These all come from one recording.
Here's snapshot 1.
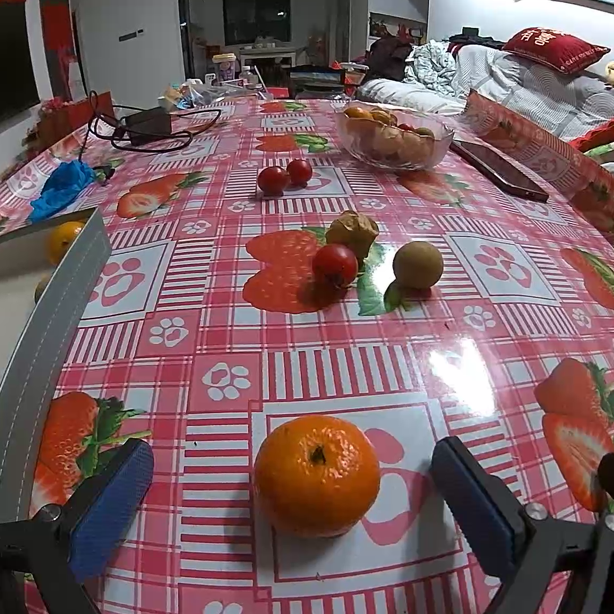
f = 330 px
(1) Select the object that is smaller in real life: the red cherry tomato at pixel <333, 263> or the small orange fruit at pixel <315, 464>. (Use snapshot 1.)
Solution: the red cherry tomato
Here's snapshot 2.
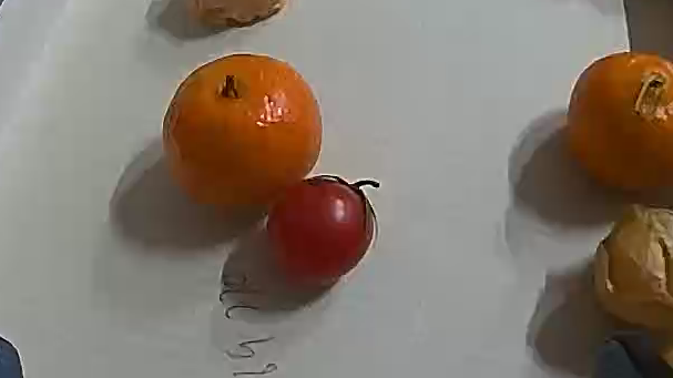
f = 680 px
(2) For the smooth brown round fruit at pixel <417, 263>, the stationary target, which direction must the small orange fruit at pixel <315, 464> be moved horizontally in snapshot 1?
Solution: right
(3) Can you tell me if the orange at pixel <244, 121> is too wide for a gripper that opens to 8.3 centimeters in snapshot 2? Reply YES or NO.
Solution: NO
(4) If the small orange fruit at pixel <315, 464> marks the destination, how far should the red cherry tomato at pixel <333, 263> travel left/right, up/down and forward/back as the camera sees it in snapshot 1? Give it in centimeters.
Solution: left by 1.4 centimeters; down by 7.0 centimeters; back by 7.0 centimeters
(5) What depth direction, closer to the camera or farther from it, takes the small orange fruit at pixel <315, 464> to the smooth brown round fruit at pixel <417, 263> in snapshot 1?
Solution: farther
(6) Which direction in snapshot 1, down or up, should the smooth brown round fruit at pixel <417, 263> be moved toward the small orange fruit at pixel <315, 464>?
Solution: down
